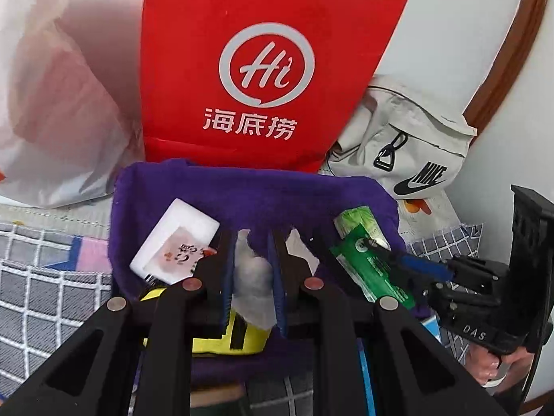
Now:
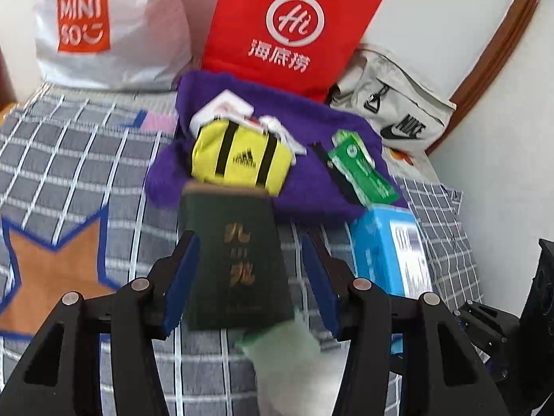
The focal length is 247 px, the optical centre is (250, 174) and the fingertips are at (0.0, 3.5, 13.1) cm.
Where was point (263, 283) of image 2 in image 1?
out of view
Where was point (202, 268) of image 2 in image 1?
out of view
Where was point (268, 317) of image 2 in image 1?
out of view
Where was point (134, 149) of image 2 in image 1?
[74, 303]
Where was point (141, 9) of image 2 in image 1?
[7, 128]
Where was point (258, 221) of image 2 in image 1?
out of view
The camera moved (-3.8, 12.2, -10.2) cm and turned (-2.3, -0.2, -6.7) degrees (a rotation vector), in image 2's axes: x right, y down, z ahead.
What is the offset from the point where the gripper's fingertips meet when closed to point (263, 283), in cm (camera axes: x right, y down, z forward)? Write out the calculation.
Same point in image 1: out of view, so can't triangulate
Estimated depth ≈ 16.7 cm
Right of the camera ≈ 0.9 cm
Down from the camera ≈ 7.9 cm
Offset = (right, down, depth) - fingertips = (0.9, 7.9, 16.7) - (0.0, 3.5, 13.1) = (0.9, 4.4, 3.6) cm
Between the fingers? no
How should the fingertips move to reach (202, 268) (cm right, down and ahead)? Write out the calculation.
Same point in image 1: out of view, so can't triangulate
Estimated depth ≈ 16.0 cm
Right of the camera ≈ -3.3 cm
Down from the camera ≈ 6.6 cm
Offset = (right, down, depth) - fingertips = (-3.3, 6.6, 16.0) - (0.0, 3.5, 13.1) = (-3.3, 3.1, 2.9) cm
Between the fingers? no
